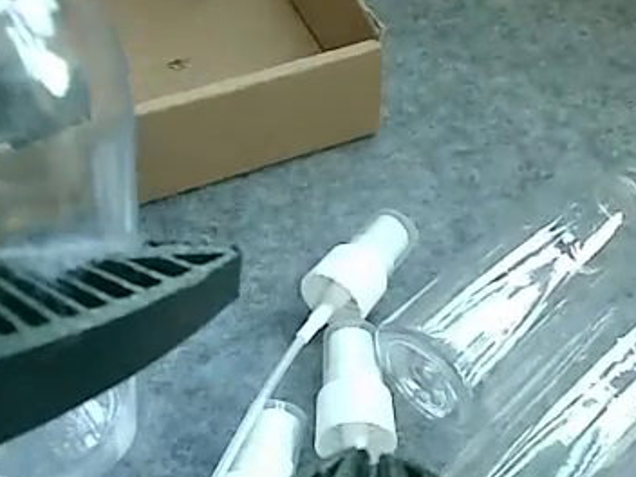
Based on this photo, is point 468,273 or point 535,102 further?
point 535,102

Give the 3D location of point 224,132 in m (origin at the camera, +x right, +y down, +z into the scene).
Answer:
(-0.031, -0.035, 0.285)

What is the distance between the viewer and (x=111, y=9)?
368mm

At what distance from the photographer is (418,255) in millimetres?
279

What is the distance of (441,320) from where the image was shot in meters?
0.262

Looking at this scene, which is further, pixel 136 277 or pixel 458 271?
pixel 458 271

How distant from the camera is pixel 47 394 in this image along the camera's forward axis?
106 mm

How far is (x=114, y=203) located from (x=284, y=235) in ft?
0.541

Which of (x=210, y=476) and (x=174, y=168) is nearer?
(x=210, y=476)

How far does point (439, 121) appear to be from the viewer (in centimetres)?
32.1

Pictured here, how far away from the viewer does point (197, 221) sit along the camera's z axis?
294 mm

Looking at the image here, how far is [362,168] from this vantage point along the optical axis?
0.307m

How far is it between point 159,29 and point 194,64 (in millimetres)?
27

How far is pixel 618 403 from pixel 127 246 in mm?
170

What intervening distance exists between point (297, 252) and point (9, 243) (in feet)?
0.565

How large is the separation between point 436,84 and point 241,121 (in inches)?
3.65

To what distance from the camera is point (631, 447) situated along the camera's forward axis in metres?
0.229

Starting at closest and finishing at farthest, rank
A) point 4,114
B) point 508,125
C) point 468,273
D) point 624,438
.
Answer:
point 4,114
point 624,438
point 468,273
point 508,125

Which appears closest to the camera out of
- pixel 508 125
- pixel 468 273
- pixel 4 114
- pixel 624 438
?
pixel 4 114

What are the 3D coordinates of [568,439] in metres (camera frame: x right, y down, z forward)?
(0.074, 0.060, 0.232)

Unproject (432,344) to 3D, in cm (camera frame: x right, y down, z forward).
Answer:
(3.6, 3.4, 25.6)

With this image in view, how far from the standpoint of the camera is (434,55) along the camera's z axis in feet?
1.137

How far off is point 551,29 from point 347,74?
0.119 metres
